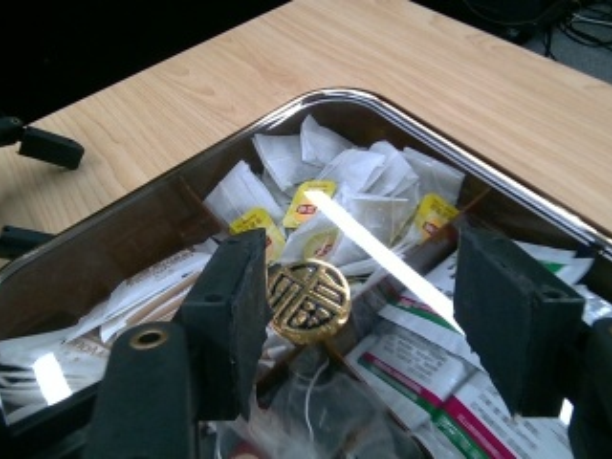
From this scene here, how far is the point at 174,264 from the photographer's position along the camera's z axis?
23.8 cm

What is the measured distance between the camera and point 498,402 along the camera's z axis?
0.155m

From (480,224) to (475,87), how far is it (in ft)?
0.589

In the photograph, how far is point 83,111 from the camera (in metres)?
0.392

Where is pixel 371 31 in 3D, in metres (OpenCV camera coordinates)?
(0.068, -0.204, 0.423)

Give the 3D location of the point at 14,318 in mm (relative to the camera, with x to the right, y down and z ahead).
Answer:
(-145, 44, 213)

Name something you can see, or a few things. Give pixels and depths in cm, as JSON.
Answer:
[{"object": "gold round knob", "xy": [306, 303], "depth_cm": 15.4}, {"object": "metal tray", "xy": [532, 205], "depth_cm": 19.9}]

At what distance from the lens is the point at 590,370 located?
6.3 cm

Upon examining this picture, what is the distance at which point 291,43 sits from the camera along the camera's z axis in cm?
42.5

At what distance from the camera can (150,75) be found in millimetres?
417

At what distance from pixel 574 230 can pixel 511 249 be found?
129 millimetres

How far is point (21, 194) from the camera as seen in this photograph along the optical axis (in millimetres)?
334

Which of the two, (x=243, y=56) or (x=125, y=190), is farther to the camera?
(x=243, y=56)

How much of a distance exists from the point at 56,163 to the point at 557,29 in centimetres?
180.5

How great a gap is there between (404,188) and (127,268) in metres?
0.169

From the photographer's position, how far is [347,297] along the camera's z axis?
153mm

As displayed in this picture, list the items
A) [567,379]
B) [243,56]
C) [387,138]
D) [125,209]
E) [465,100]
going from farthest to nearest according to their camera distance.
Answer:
[243,56] > [465,100] > [387,138] > [125,209] > [567,379]

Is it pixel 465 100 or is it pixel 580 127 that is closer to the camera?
pixel 580 127
